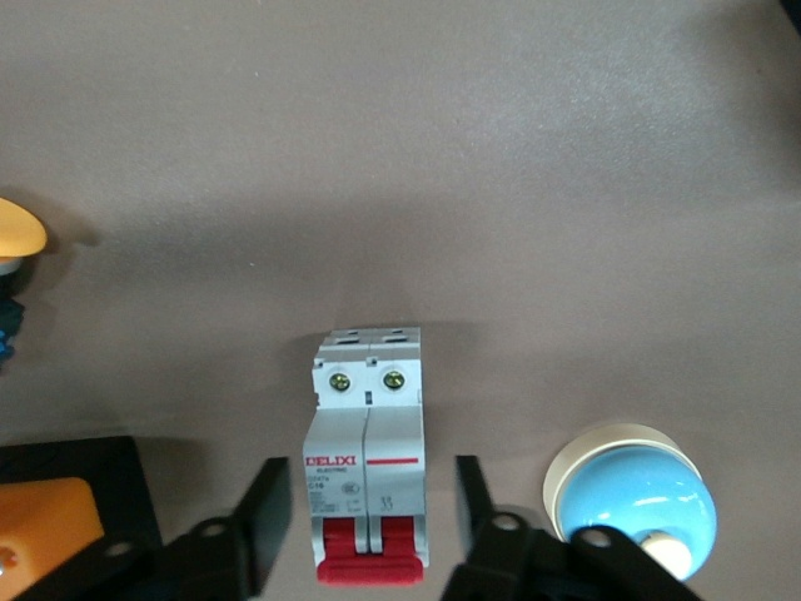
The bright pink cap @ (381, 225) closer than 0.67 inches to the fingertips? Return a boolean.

not visible

Where in the image do you see the circuit breaker, and how far from the camera (in inches)?

(368, 451), 5.5 inches

